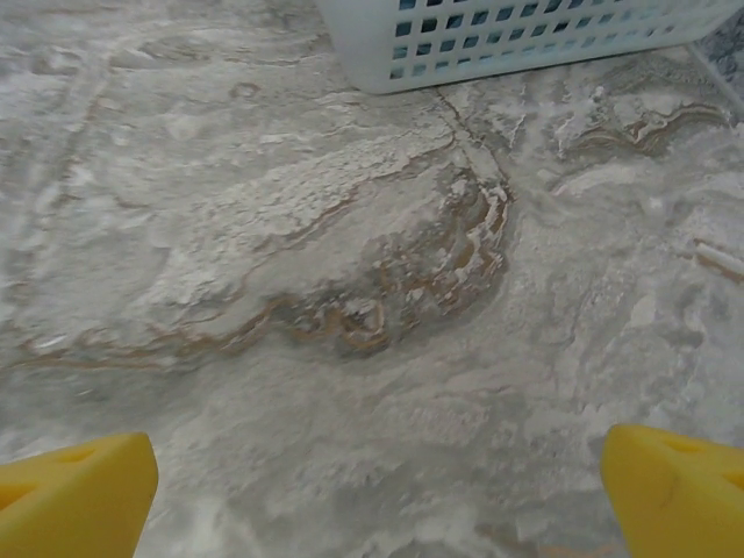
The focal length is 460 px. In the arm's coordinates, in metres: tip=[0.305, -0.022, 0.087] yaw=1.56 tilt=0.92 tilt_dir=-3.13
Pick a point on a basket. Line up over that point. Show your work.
Basket: at (522, 41)
Going straight down, the gripper lands at: (385, 474)
Error right in the picture ~ 0.067 m
Error up in the picture ~ 0.173 m
Picture right, in the arm's axes = (cos(yaw), sin(yaw)) = (cos(1.56), sin(1.56)) = (0.011, 1.000)
Picture up, in the arm's axes = (-sin(yaw), cos(yaw)) = (-1.000, 0.011)
Move = error right * picture right + error up * picture up = 0.067 * (0.011, 1.000) + 0.173 * (-1.000, 0.011) = (-0.172, 0.069) m
Goal = tip + move = (0.305, -0.022) + (-0.172, 0.069) = (0.133, 0.047) m
Distance to move = sqrt((-0.172)**2 + 0.069**2) = 0.185 m
Lined up to begin with (within 0.02 m)? 0.185 >= 0.02, so no
